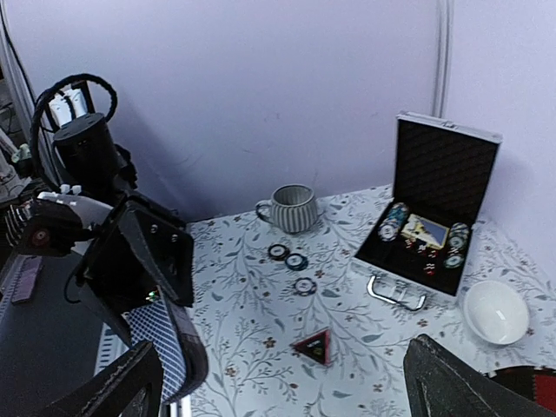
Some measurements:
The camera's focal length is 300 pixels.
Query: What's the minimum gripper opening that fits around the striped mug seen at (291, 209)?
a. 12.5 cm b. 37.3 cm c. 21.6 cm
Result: a.
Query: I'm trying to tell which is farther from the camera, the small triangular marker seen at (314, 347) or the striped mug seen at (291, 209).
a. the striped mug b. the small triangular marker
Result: a.
